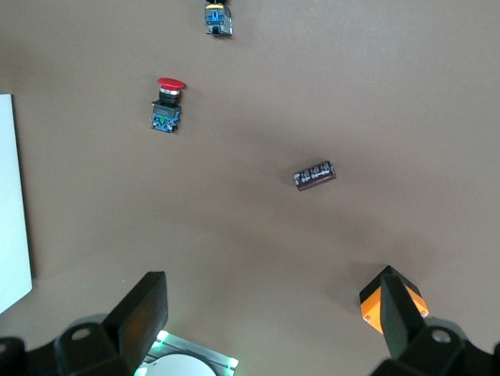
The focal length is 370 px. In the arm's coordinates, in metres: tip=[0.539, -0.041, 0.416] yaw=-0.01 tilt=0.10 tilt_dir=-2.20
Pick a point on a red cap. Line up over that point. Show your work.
Red cap: pixel (170, 83)
Going straight down, the gripper lands at: (307, 135)
Error right in the image ≈ -0.202 m
Error up in the image ≈ 0.085 m
Image right, in the arm's axes = (cos(yaw), sin(yaw)) = (cos(-0.01), sin(-0.01)) = (1.000, -0.010)
Image up, in the arm's axes = (-sin(yaw), cos(yaw)) = (0.010, 1.000)
Move = error right × image right + error up × image up = -0.202 × (1.000, -0.010) + 0.085 × (0.010, 1.000) = (-0.201, 0.087) m
New position = tip + move = (0.539, -0.041) + (-0.201, 0.087) = (0.338, 0.046) m
Length of the move = √((-0.201)² + 0.087²) = 0.219 m
Lined up to begin with (within 0.02 m)? 0.219 ≥ 0.02, so no
